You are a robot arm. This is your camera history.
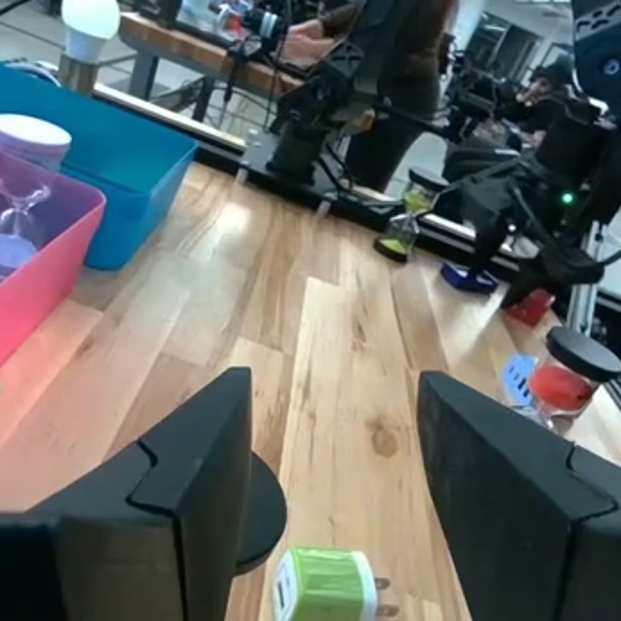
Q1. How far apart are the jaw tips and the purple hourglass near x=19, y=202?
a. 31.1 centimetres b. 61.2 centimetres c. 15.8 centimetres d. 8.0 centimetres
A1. a

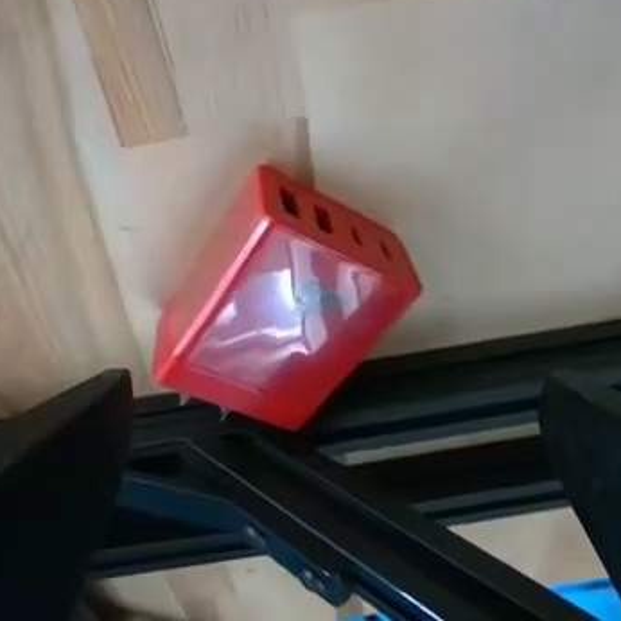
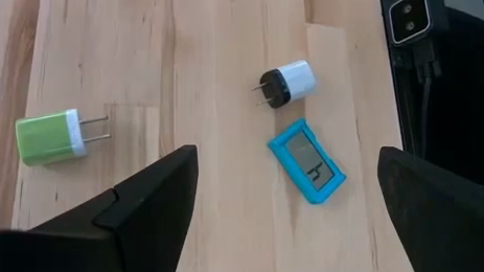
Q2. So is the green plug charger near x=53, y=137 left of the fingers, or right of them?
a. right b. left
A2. b

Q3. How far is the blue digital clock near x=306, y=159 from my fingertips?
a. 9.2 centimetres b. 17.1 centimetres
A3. b

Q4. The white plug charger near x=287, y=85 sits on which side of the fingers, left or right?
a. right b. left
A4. a

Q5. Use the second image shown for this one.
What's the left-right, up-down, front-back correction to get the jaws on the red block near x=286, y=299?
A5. 0.9 centimetres to the left; 1.1 centimetres up; 3.0 centimetres forward

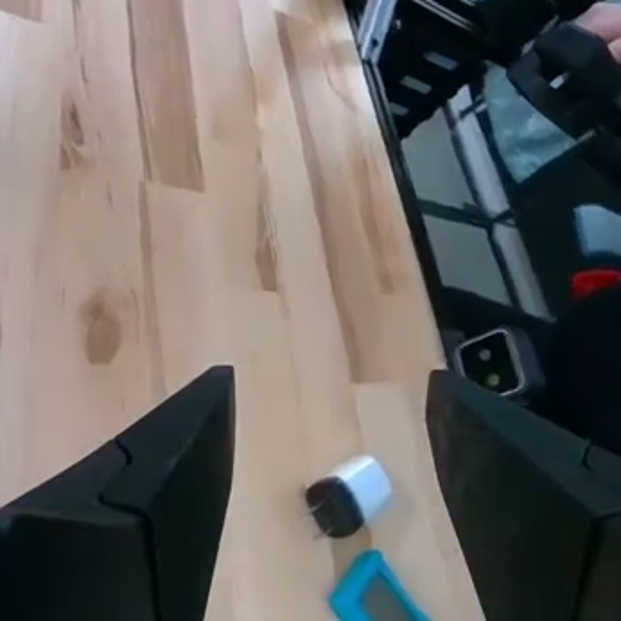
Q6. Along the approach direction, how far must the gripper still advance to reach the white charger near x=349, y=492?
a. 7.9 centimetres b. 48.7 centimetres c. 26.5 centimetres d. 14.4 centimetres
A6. d

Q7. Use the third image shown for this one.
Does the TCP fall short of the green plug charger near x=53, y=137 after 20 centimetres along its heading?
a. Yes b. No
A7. b

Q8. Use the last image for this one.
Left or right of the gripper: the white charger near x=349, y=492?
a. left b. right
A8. b

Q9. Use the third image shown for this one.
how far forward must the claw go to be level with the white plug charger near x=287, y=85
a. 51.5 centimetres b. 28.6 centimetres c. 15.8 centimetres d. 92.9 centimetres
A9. c

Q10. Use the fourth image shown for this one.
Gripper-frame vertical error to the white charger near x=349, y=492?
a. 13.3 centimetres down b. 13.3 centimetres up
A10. a

